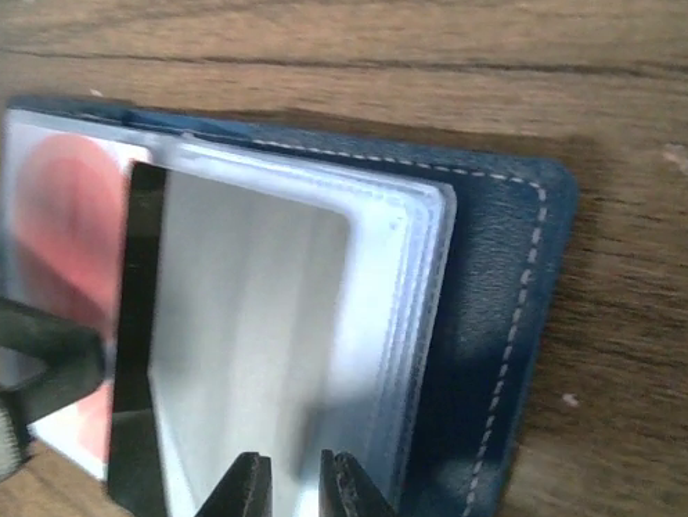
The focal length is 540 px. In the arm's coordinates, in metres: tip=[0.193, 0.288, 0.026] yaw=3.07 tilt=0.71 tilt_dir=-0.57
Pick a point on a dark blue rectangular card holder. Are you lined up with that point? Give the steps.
Dark blue rectangular card holder: pixel (515, 201)
Where the gripper would land if lowered vertically: (312, 475)
Offset right in the picture ~ 0.032 m
Offset up in the picture ~ 0.049 m
Picture right, in the arm's axes = (cos(yaw), sin(yaw)) = (cos(3.07), sin(3.07)) = (-0.997, 0.072)
Picture up, in the arm's axes = (-sin(yaw), cos(yaw)) = (-0.072, -0.997)
Move = offset right * picture right + offset up * picture up = 0.032 * (-0.997, 0.072) + 0.049 * (-0.072, -0.997) = (-0.035, -0.047) m
New position = tip + move = (0.193, 0.288) + (-0.035, -0.047) = (0.158, 0.241) m
Distance to move = sqrt((-0.035)**2 + (-0.047)**2) = 0.059 m
Lined up (within 0.02 m)? 0.059 >= 0.02, so no
